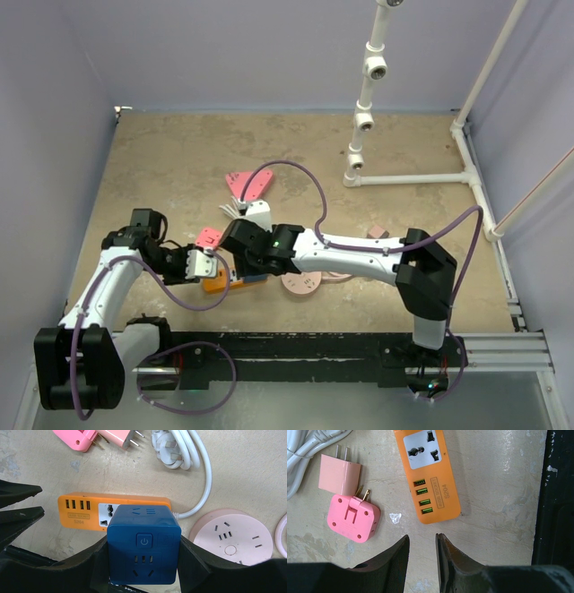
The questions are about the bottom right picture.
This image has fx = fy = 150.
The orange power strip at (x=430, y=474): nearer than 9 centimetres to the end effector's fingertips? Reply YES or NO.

YES.

